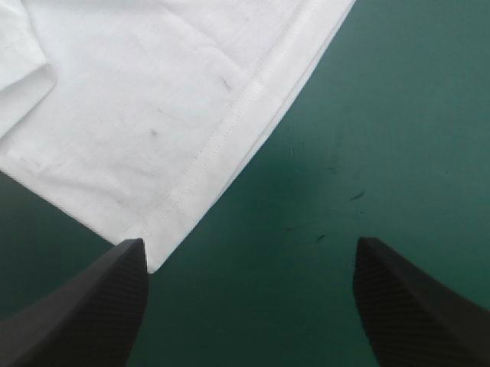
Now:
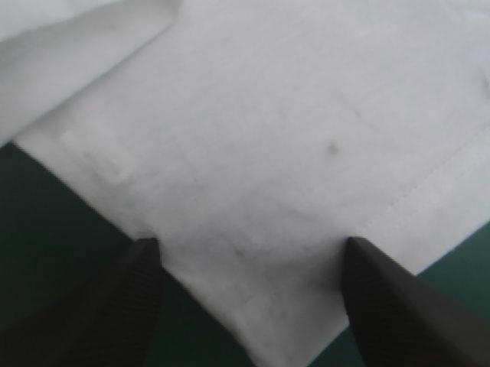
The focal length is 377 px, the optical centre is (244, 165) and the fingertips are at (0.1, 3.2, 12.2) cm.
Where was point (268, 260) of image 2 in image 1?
[136, 203]
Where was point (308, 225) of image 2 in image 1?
[153, 179]
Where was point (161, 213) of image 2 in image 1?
[68, 185]
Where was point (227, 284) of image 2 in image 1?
[115, 221]
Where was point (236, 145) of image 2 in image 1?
[102, 141]
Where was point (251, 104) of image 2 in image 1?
[104, 117]
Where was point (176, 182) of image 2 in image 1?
[73, 167]
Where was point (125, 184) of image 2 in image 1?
[45, 172]
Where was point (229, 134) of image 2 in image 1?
[96, 136]
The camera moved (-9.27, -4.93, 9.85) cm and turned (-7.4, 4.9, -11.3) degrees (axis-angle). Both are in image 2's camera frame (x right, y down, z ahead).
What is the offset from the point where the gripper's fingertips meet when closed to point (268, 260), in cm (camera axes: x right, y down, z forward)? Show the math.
Same point in image 1: (136, 203)
Lens distortion: small
Corrected for the turn = (136, 203) rotated by (7.4, -4.9, 11.3) degrees = (100, 129)
Shift in x = 100 - 268 = -168 px
Pixels from centre = 100 - 244 = -144 px
Depth = (focal length * move right - pixels from centre * move ahead) / shift = (377 * (-9.27) - (-144) * 9.85) / (-168) = (-3494.79 - (-1418.4)) / (-168) = -2076.39 / (-168) = 12.4 cm
Right of the camera = (x - centre x) * depth / focal length = (268 - 244) * 12.4 / 377 = 0.8 cm
Down from the camera = (y - centre y) * depth / focal length = (260 - 165) * 12.4 / 377 = 3.1 cm
Offset = (right, down, depth) - fingertips = (0.8, 3.1, 12.4) - (0.1, 3.2, 12.2) = (0.7, -0.1, 0.2) cm
Is that point where the fingertips would close? yes
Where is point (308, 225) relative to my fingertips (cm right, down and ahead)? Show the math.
Same point in image 1: (153, 179)
Lens distortion: small
Corrected for the turn = (153, 179) rotated by (7.4, -4.9, 11.3) degrees = (121, 108)
Shift in x = 121 - 308 = -187 px
Pixels from centre = 121 - 244 = -123 px
Depth = (focal length * move right - pixels from centre * move ahead) / shift = (377 * (-9.27) - (-123) * 9.85) / (-187) = (-3494.79 - (-1211.55)) / (-187) = -2283.24 / (-187) = 12.2 cm
Right of the camera = (x - centre x) * depth / focal length = (308 - 244) * 12.2 / 377 = 2.1 cm
Down from the camera = (y - centre y) * depth / focal length = (225 - 165) * 12.2 / 377 = 1.9 cm
Offset = (right, down, depth) - fingertips = (2.1, 1.9, 12.2) - (0.1, 3.2, 12.2) = (2.0, -1.3, 0.0) cm
Is that point where the fingertips would close? maybe
